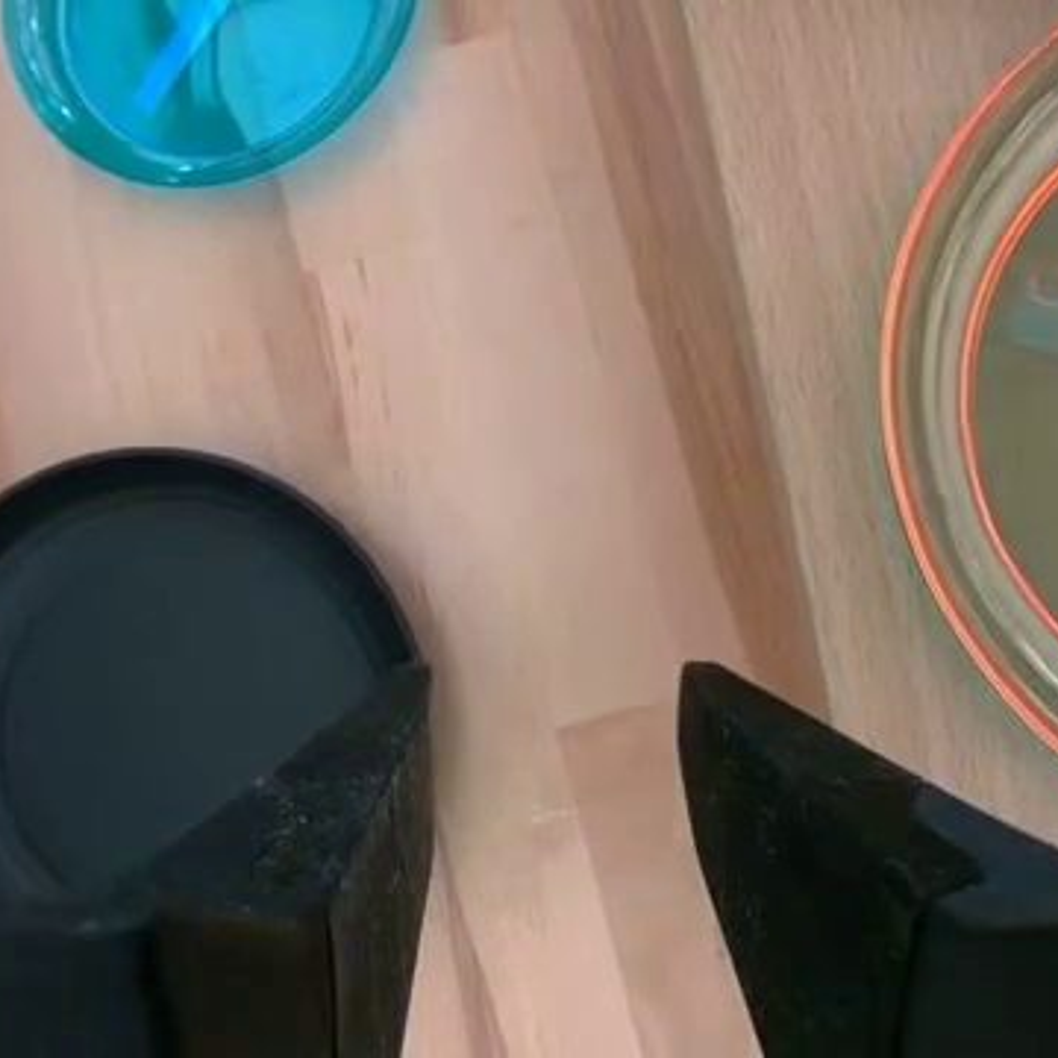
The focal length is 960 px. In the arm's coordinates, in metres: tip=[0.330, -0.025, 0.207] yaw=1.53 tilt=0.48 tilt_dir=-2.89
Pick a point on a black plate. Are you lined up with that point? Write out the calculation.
Black plate: pixel (148, 621)
Spot straight below the gripper: (604, 659)
Error right in the picture ~ -0.159 m
Error up in the picture ~ 0.013 m
Picture right, in the arm's axes = (cos(yaw), sin(yaw)) = (cos(1.53), sin(1.53)) = (0.041, 0.999)
Picture up, in the arm's axes = (-sin(yaw), cos(yaw)) = (-0.999, 0.041)
Move = error right * picture right + error up * picture up = -0.159 * (0.041, 0.999) + 0.013 * (-0.999, 0.041) = (-0.020, -0.158) m
Target = tip + move = (0.330, -0.025) + (-0.020, -0.158) = (0.310, -0.183) m
Length of the move = sqrt((-0.020)**2 + (-0.158)**2) = 0.159 m
Lined up (within 0.02 m)? 0.159 >= 0.02, so no
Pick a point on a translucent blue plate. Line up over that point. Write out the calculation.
Translucent blue plate: pixel (186, 89)
Spot straight below the gripper: (604, 659)
Error right in the picture ~ -0.149 m
Error up in the picture ~ 0.206 m
Picture right, in the arm's axes = (cos(yaw), sin(yaw)) = (cos(1.53), sin(1.53)) = (0.041, 0.999)
Picture up, in the arm's axes = (-sin(yaw), cos(yaw)) = (-0.999, 0.041)
Move = error right * picture right + error up * picture up = -0.149 * (0.041, 0.999) + 0.206 * (-0.999, 0.041) = (-0.212, -0.140) m
Target = tip + move = (0.330, -0.025) + (-0.212, -0.140) = (0.118, -0.165) m
Length of the move = sqrt((-0.212)**2 + (-0.140)**2) = 0.254 m
Lined up before the move (within 0.02 m)? 0.254 >= 0.02, so no
